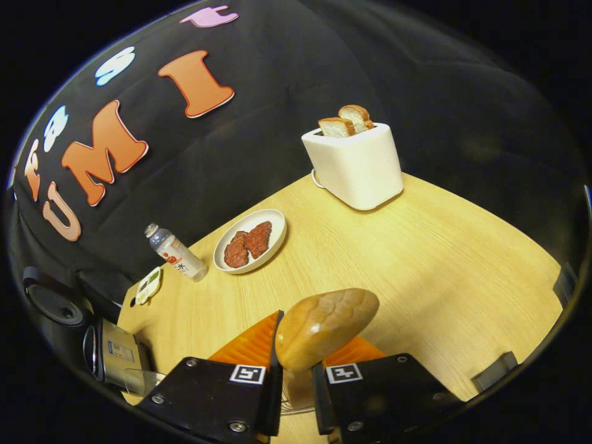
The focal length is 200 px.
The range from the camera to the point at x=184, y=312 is 36 centimetres.
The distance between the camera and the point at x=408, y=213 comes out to 31 centimetres.
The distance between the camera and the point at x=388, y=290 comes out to 22 centimetres.
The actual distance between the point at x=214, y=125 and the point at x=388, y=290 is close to 62 centimetres.
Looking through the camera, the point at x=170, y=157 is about 50 centimetres away.
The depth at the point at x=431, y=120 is 43 centimetres.
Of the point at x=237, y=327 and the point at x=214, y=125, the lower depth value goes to the point at x=237, y=327.
